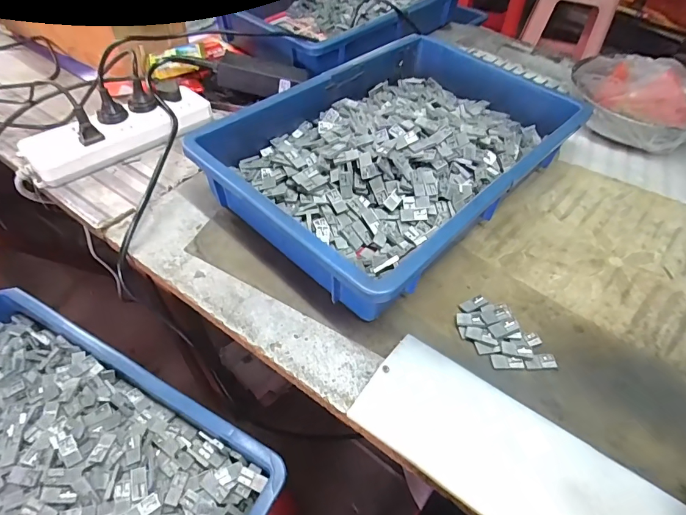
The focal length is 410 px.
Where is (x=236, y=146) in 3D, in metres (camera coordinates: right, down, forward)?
(-0.130, -0.135, 0.499)

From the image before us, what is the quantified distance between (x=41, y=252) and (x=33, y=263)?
0.773 ft

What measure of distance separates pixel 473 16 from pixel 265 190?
0.99 meters

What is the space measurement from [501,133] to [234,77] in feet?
1.28

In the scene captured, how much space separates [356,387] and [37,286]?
47.77 inches

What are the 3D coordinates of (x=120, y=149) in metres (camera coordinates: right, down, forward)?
(-0.289, -0.140, 0.531)

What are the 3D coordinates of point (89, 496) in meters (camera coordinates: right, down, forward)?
(-0.236, 0.223, 0.382)

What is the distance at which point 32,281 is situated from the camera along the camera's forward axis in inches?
46.88

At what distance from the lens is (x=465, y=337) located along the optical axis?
0.39m

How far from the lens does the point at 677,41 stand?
1.78 meters

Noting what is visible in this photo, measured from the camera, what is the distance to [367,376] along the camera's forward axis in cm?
36.2

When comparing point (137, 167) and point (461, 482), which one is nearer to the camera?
point (461, 482)

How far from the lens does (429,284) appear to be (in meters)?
0.43

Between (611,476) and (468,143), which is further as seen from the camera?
(468,143)

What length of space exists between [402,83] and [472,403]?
0.50 meters

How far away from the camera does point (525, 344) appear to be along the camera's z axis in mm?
383

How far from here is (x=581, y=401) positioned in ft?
1.17

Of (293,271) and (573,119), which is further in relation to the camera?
(573,119)

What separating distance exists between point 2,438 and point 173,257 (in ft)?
0.79

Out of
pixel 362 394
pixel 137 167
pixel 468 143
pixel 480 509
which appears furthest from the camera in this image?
pixel 137 167

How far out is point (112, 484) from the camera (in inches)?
15.39

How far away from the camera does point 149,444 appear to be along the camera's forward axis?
0.42m

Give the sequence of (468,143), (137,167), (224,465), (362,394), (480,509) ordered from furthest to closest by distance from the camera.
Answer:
(137,167) → (468,143) → (224,465) → (362,394) → (480,509)
